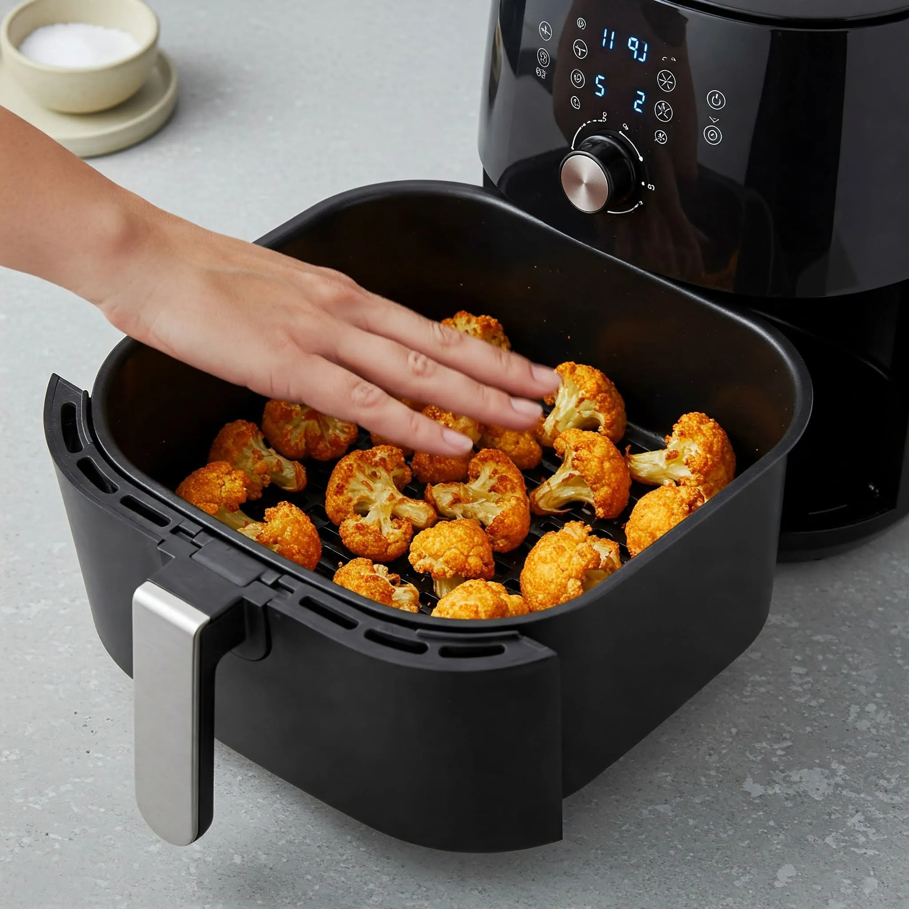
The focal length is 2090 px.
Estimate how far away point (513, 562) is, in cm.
91.3
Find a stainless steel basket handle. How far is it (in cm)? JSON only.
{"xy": [176, 710], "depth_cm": 75.3}
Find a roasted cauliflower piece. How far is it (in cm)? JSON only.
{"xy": [374, 503], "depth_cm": 91.6}
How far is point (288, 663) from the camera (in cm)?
76.8
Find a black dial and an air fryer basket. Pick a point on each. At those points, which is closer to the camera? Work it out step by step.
Black dial: pixel (598, 175), depth ~ 87.0 cm
Air fryer basket: pixel (394, 668), depth ~ 73.8 cm
Compare the depths: 73.8 < 87.0
Closer: air fryer basket
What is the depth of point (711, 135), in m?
0.84
